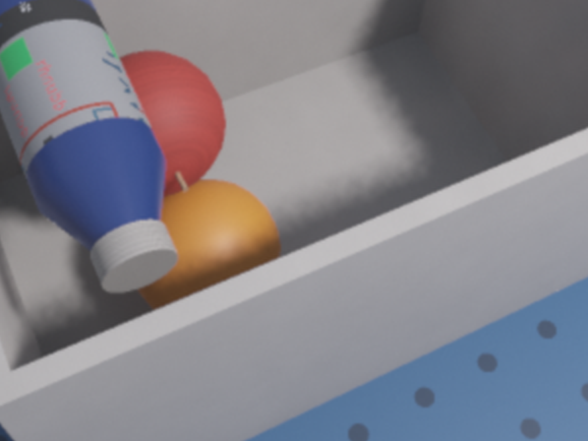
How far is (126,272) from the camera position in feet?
1.157

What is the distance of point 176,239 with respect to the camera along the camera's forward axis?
0.439m

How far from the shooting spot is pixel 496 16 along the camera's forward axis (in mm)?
496

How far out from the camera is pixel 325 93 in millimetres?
569

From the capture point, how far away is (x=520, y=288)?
0.473 m

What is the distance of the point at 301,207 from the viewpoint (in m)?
0.531

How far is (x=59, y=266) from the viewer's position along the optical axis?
510 millimetres

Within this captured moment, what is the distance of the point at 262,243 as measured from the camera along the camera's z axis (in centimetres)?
45.2
